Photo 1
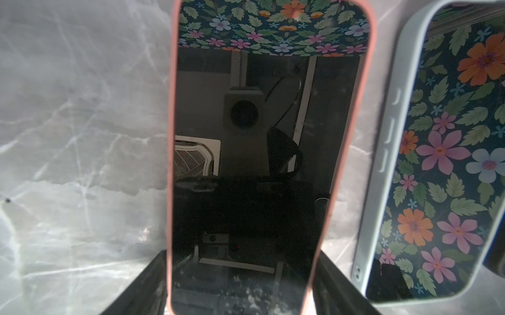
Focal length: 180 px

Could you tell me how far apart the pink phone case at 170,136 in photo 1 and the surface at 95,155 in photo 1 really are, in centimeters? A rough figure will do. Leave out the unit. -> 4
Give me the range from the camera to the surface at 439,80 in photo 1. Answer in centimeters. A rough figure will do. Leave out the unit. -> 8
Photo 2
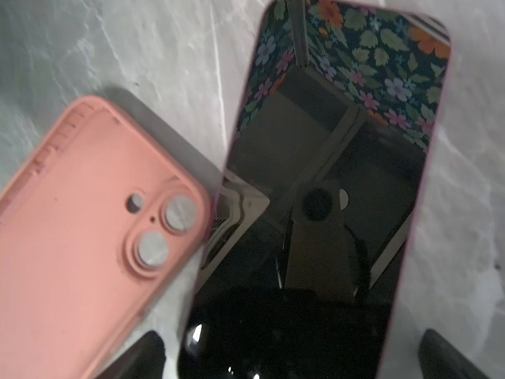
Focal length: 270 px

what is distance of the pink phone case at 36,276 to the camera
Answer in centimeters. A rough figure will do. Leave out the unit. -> 12
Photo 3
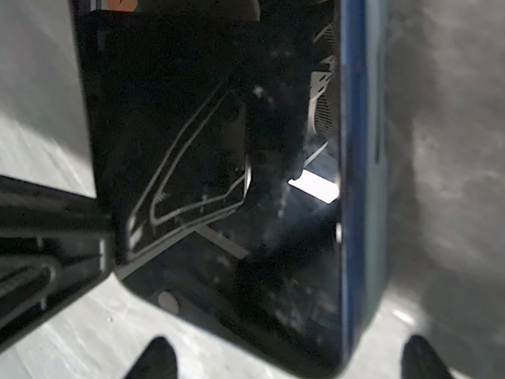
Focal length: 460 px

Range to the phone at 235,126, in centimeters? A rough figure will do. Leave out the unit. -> 9
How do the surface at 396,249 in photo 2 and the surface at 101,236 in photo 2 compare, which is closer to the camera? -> surface at 396,249 in photo 2
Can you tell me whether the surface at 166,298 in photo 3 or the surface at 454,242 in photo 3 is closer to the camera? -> surface at 454,242 in photo 3
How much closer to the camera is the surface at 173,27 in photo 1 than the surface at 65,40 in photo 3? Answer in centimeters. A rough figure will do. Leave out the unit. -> 6
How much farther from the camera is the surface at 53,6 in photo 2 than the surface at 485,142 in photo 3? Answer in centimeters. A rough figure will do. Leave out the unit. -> 6
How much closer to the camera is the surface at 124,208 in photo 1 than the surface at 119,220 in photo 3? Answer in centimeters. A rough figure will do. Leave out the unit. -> 3
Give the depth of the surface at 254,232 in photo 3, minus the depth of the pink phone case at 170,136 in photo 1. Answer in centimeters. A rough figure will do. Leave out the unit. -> 2
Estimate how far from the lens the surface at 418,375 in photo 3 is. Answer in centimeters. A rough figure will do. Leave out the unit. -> 9
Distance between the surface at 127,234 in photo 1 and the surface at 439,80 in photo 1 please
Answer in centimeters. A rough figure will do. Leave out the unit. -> 16
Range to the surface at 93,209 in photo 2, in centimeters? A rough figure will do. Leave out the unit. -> 12
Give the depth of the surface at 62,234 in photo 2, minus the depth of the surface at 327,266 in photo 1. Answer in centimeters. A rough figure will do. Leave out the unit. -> 4
